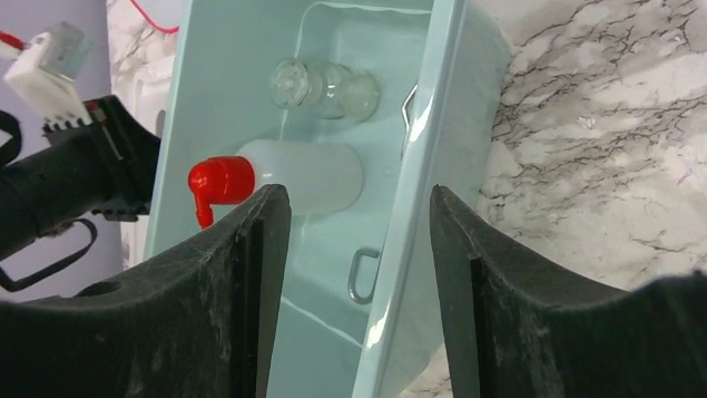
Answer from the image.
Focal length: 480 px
the bottle near column 312, row 177 side relative to gripper (left/right) = left
the flask near column 329, row 91 range from camera = 37 centimeters
distance camera to the bottle near column 312, row 177 = 37 centimeters
the flask near column 329, row 91 horizontal offset from tool tip = left by 3 centimeters
